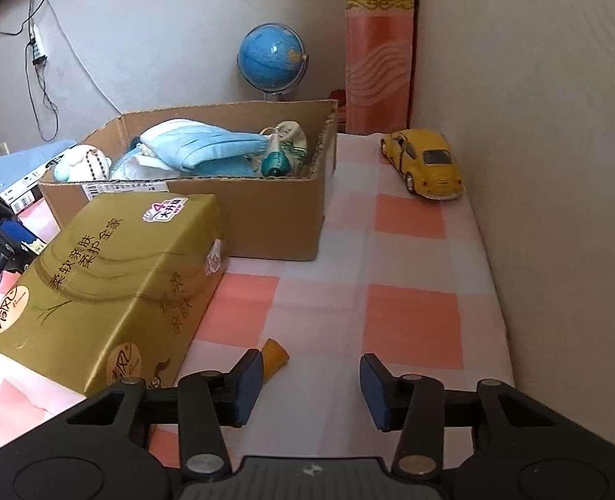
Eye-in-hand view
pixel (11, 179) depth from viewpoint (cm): 64.9
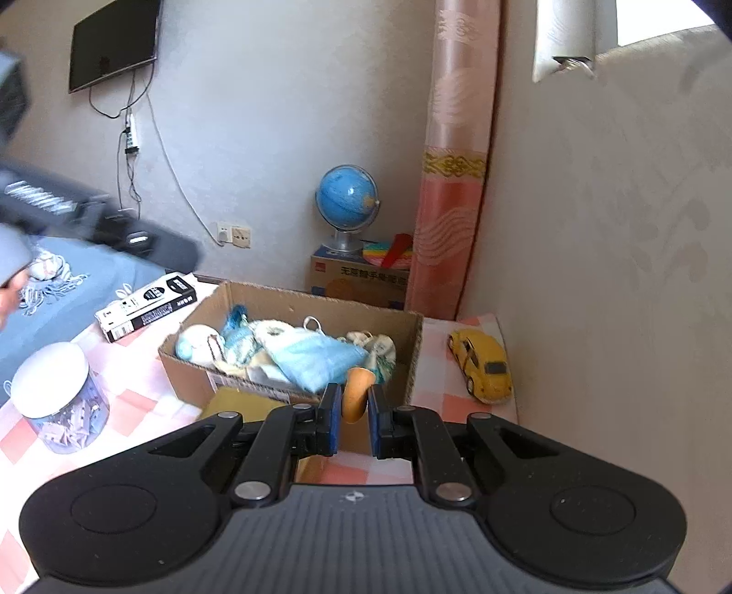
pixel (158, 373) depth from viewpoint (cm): 33.9
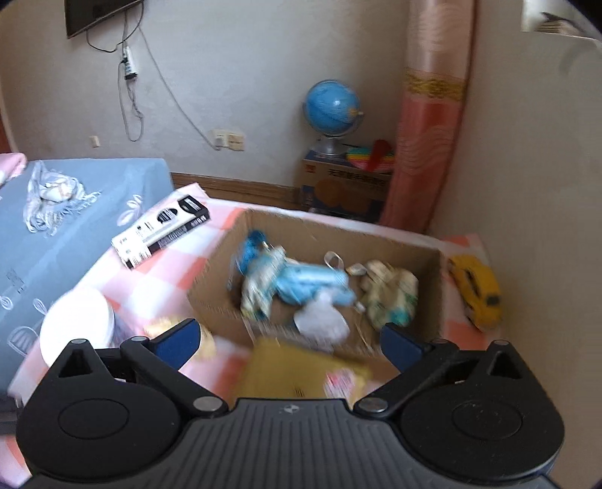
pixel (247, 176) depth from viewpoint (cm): 138.9
